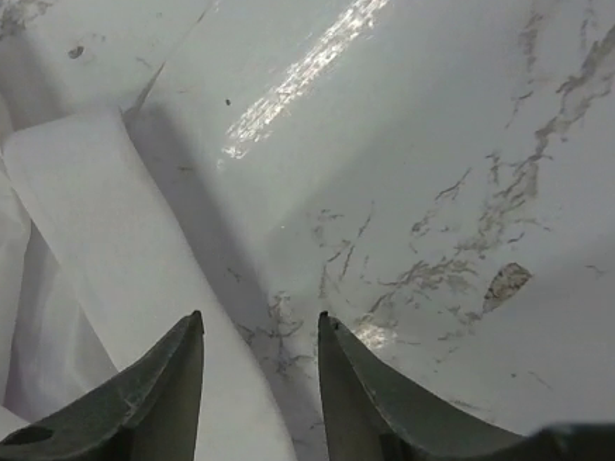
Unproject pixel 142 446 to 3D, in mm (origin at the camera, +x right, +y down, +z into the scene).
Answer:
(-23, 31, 75)

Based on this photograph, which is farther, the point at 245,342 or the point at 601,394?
the point at 245,342

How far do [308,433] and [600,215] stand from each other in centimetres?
10.8

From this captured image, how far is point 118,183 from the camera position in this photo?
16.9cm

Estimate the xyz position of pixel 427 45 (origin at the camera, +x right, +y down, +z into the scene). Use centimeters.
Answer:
(2.9, -4.5, 14.0)

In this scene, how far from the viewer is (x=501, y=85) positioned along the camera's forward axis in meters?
0.135

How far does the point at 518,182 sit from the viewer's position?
0.138 m

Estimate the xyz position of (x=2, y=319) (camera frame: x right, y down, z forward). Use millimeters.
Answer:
(-125, 37, 215)

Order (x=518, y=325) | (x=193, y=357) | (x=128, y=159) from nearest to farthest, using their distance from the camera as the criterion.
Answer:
(x=193, y=357) < (x=518, y=325) < (x=128, y=159)

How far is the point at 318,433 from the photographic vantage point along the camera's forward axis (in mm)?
177

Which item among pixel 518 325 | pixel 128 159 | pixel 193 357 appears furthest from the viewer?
pixel 128 159

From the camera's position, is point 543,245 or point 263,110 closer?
point 543,245

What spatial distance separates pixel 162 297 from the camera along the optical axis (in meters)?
0.173

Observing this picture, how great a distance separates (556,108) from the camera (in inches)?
5.18

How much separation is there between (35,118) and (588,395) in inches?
7.86

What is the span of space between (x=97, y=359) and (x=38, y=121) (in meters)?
0.092

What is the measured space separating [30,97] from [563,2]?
0.571ft

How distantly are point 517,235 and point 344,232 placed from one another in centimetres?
4.6

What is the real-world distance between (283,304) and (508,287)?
6.6cm

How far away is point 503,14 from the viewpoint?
13.2cm

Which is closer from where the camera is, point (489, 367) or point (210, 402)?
point (489, 367)

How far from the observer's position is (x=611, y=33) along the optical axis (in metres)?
0.125

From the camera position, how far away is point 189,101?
17.1 cm
